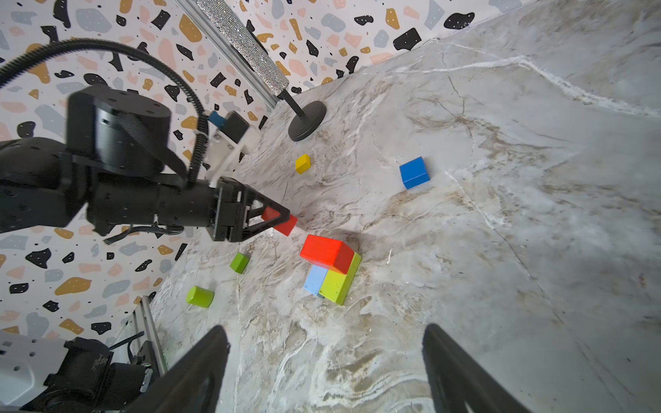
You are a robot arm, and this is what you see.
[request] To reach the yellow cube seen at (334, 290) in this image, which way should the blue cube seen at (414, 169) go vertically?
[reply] Down.
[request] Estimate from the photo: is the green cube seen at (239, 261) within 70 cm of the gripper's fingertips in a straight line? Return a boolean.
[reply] True
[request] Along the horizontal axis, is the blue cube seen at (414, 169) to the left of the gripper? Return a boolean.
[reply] False
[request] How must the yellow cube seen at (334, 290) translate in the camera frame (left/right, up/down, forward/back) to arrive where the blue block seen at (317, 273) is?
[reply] Left by 2.0 cm / up by 1.1 cm / forward by 2.8 cm.
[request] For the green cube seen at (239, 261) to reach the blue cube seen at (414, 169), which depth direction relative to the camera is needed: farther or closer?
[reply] Closer.
